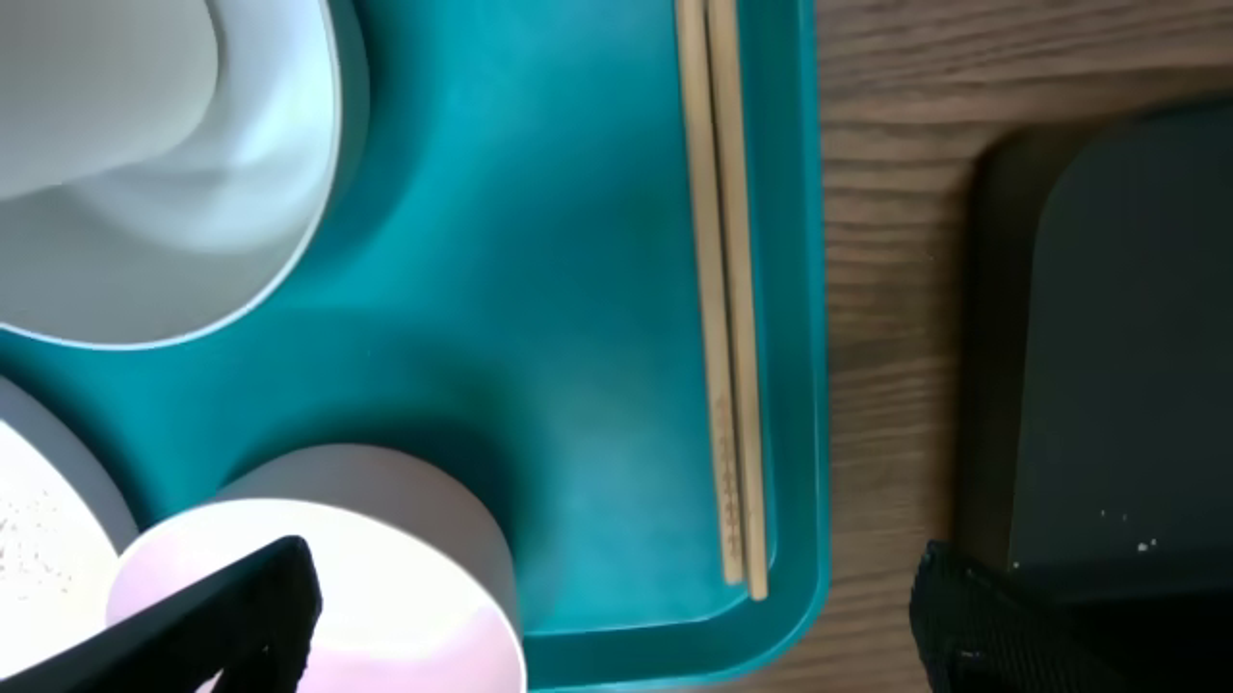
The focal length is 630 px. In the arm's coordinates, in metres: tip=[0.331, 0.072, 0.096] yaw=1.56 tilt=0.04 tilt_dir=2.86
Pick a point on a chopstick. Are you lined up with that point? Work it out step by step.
Chopstick: at (717, 384)
Spot straight below the gripper: (609, 330)
Offset right in the image ≈ 0.034 m
Offset up in the image ≈ -0.017 m
Image right, in the arm's axes = (cos(yaw), sin(yaw)) = (cos(1.56), sin(1.56)) = (0.011, 1.000)
Image up, in the arm's axes = (-sin(yaw), cos(yaw)) = (-1.000, 0.011)
Move = offset right × image right + offset up × image up = 0.034 × (0.011, 1.000) + (-0.017) × (-1.000, 0.011) = (0.017, 0.034) m
Goal = tip + move = (0.331, 0.072) + (0.017, 0.034) = (0.348, 0.106) m
Length of the move = √(0.017² + 0.034²) = 0.038 m
Lined up (within 0.02 m)? 0.038 ≥ 0.02, so no
